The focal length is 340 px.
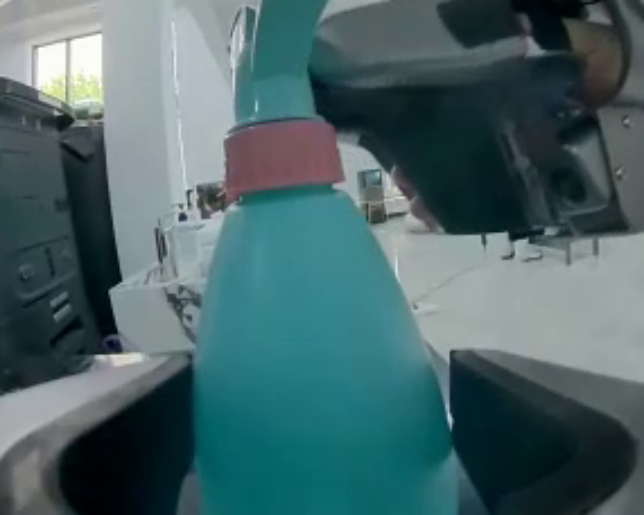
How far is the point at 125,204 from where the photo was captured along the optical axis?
1096mm

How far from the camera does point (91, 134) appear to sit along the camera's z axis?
1.162m

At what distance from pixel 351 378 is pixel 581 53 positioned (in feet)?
0.476

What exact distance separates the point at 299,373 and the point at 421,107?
0.120m

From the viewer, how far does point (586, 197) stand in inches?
4.51

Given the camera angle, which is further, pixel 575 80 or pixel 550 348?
pixel 550 348

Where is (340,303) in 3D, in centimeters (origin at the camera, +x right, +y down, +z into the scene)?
(0.5, 1.4, 10.1)

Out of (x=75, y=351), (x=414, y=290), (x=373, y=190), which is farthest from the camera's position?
(x=373, y=190)

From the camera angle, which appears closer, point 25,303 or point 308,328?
point 308,328

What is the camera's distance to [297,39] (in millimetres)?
93

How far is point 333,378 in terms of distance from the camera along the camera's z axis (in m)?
0.097

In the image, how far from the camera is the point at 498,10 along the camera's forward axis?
8.7 centimetres

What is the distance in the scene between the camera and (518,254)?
3.148m

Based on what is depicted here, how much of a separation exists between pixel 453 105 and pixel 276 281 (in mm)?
111

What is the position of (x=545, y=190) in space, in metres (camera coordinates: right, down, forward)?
(0.105, -0.028, 0.141)

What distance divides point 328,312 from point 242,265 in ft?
0.096

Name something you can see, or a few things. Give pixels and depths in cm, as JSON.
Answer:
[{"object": "pink collar", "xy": [279, 161], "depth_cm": 9.9}]

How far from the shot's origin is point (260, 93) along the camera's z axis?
0.098m
